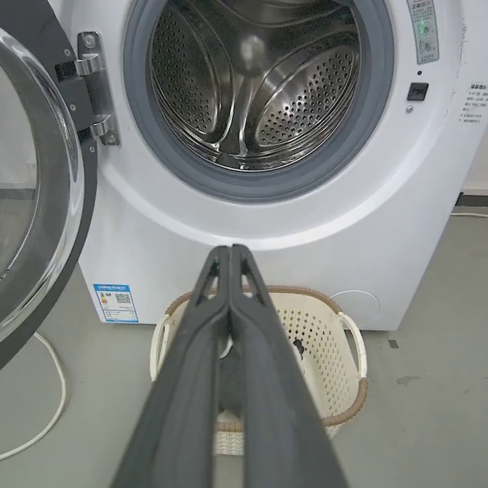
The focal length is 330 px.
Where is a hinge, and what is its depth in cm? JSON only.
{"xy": [92, 72], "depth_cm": 39.9}
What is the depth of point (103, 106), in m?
0.432
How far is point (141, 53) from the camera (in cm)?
39.7
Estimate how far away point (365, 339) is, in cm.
68.5
